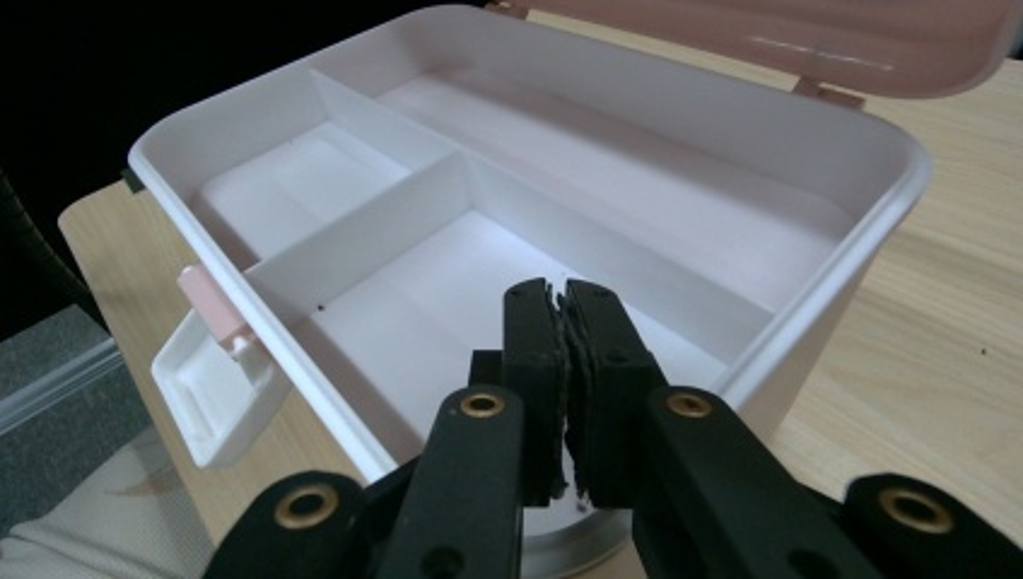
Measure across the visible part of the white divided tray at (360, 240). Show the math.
True span ≈ 16.0 cm
Edge pixels: (206, 266), (925, 182)
Span in pixels = √((925 - 206)² + (266 - 182)²) = 724 px
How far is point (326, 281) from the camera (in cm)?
14.8
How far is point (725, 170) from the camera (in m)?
0.176
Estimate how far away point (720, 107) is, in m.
0.174
